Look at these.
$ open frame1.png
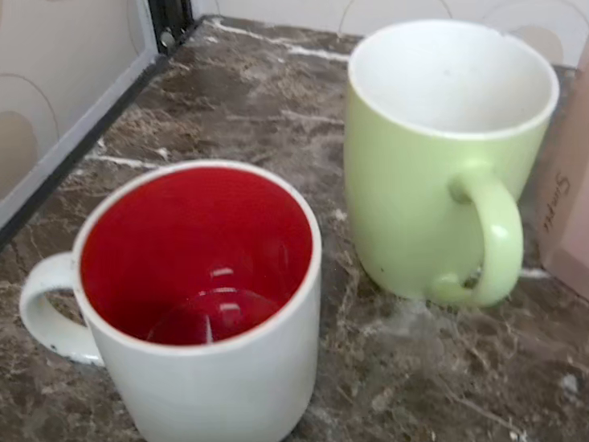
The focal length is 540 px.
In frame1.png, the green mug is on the right.
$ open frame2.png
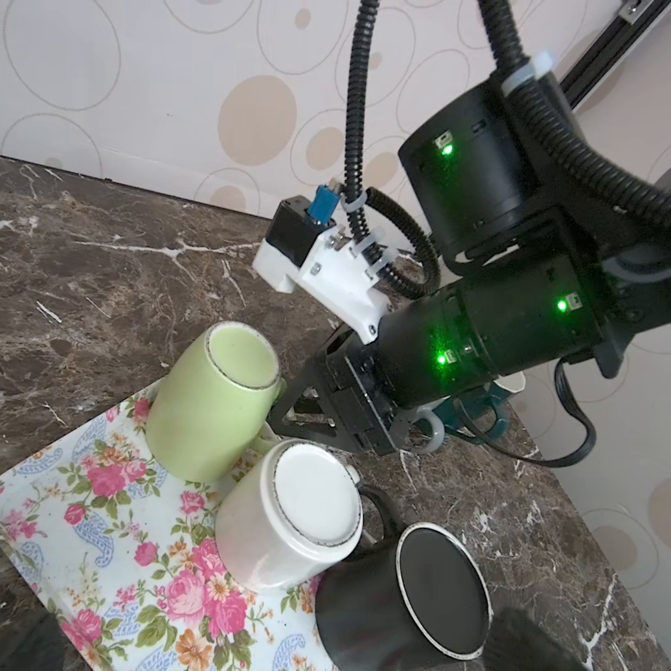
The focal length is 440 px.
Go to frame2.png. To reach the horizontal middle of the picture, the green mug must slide right.
